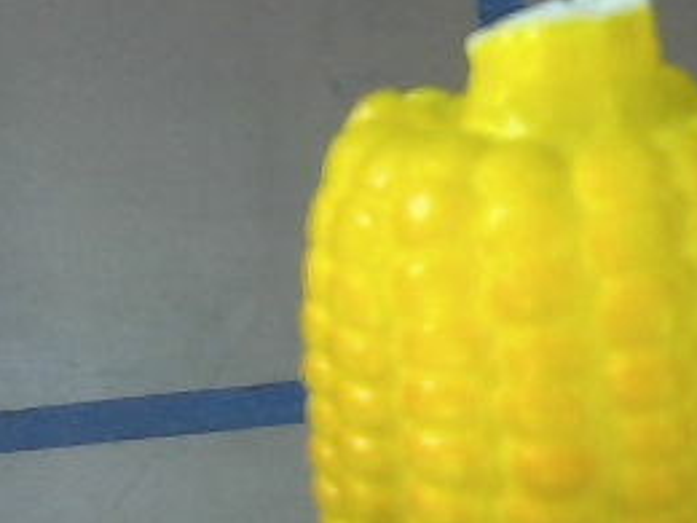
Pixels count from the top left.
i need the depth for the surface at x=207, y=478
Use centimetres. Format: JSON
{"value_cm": 28.4}
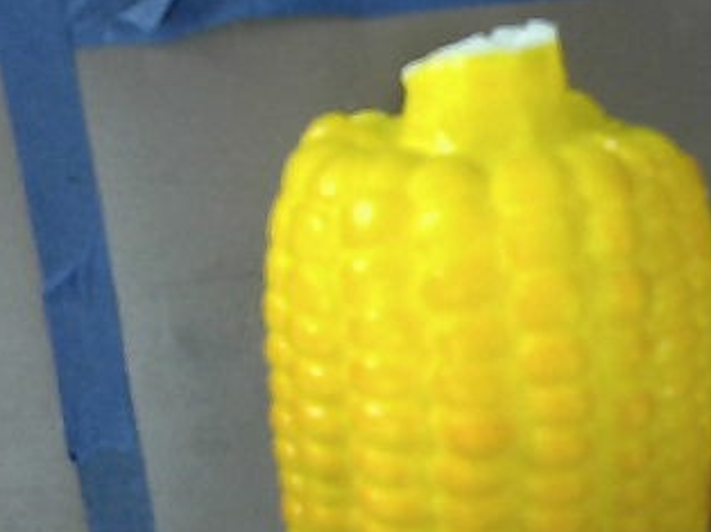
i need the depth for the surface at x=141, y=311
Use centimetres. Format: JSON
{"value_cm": 15.0}
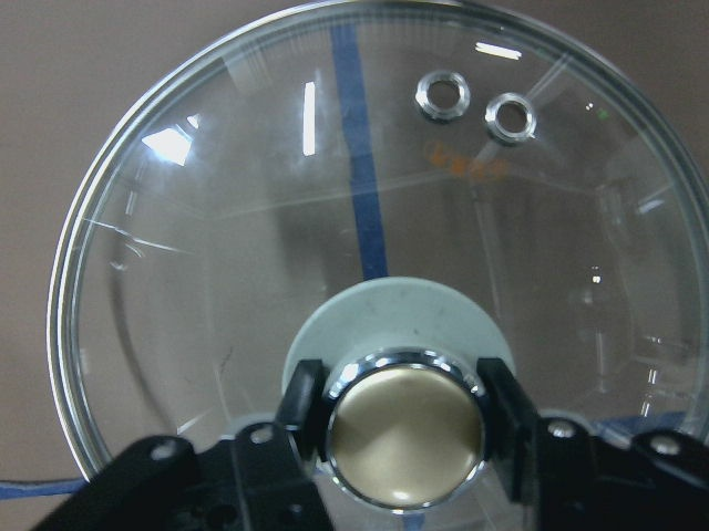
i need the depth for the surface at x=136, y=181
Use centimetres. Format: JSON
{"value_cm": 20.1}
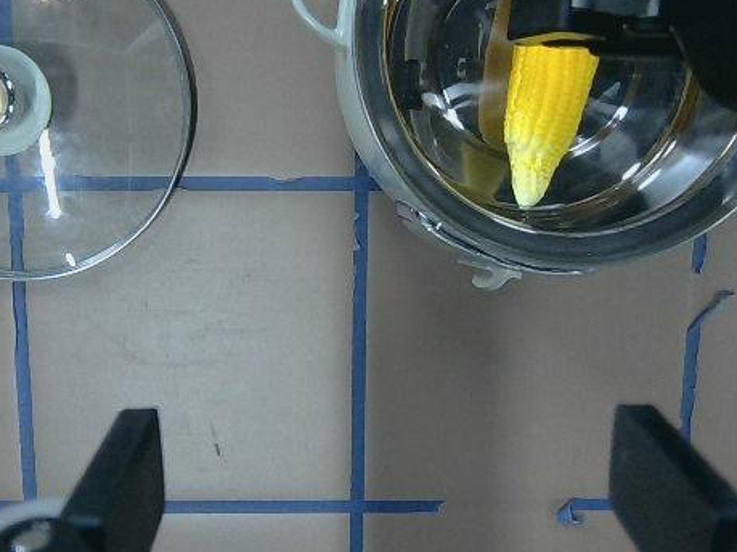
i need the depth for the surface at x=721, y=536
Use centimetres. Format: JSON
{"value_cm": 11.1}
